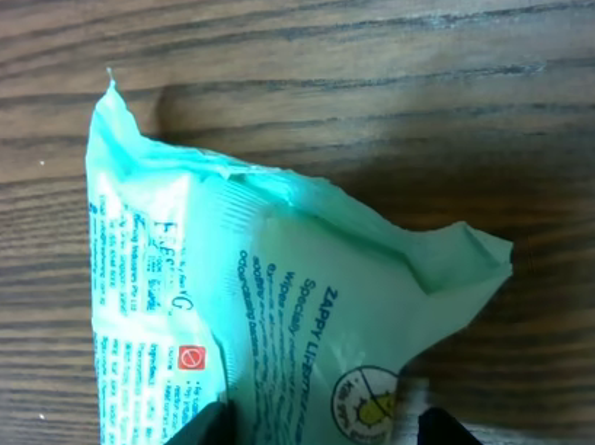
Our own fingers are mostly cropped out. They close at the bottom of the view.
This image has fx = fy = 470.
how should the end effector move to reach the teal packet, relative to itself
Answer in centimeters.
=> left 0.9 centimetres, then up 3.3 centimetres, then back 0.6 centimetres
